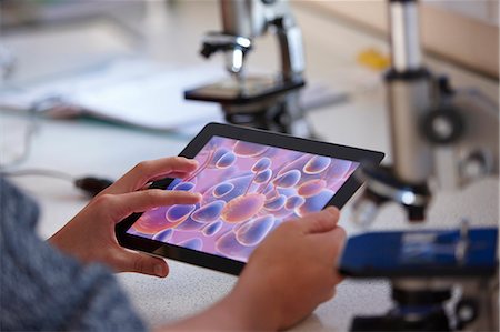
the tablet computer @ [243, 194]–the point at [11, 238] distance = 0.4 meters.
the point at [18, 209] → the point at [443, 131] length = 0.4 meters.
the tablet computer @ [243, 194] observed depth = 1.8 meters.
depth reading for the point at [443, 131] = 1.4 meters.
camera range to the point at [11, 238] = 1.5 meters.
the point at [18, 209] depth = 1.5 meters.
measured depth of the point at [236, 218] = 1.8 meters.
